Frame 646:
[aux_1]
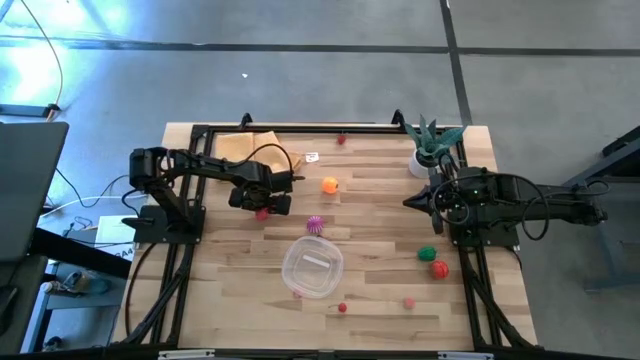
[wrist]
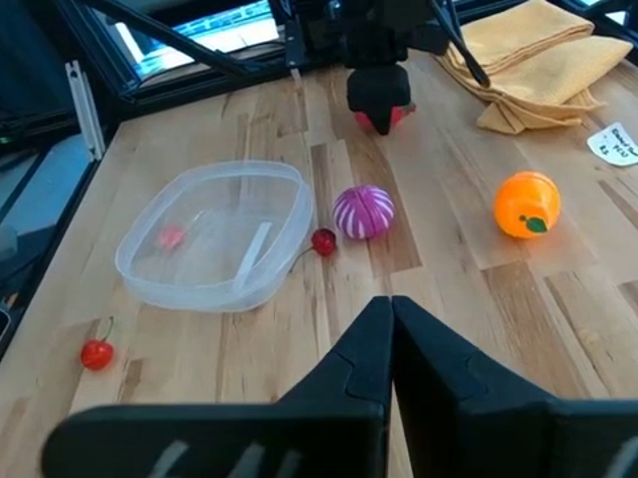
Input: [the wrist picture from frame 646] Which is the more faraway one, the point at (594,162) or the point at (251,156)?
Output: point at (251,156)
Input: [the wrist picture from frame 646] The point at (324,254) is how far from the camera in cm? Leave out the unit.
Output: 41
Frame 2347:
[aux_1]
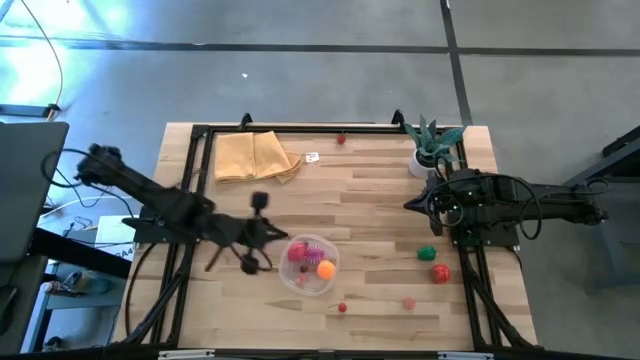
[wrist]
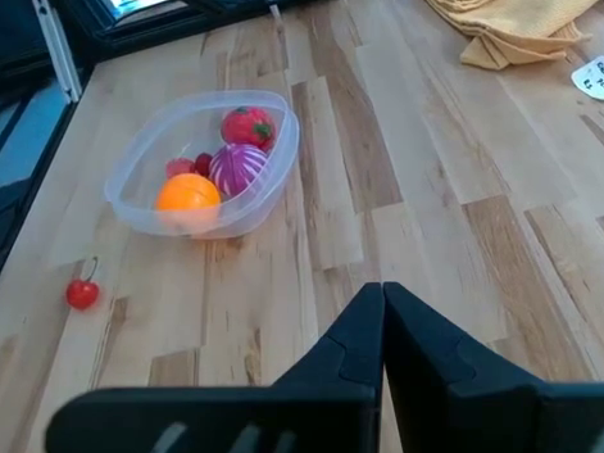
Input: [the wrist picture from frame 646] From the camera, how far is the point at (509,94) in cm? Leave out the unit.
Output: 47
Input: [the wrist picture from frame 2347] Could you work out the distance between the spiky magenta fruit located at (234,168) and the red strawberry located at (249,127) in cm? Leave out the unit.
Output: 5
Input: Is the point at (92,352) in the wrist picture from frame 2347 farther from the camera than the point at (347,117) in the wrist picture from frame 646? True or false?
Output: False
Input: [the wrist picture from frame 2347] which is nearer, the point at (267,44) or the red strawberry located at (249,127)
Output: red strawberry located at (249,127)
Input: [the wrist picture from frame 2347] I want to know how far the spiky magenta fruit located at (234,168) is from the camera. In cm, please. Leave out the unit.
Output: 38
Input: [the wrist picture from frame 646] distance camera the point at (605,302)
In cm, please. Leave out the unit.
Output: 30
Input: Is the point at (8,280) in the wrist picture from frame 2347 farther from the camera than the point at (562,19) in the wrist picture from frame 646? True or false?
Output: False
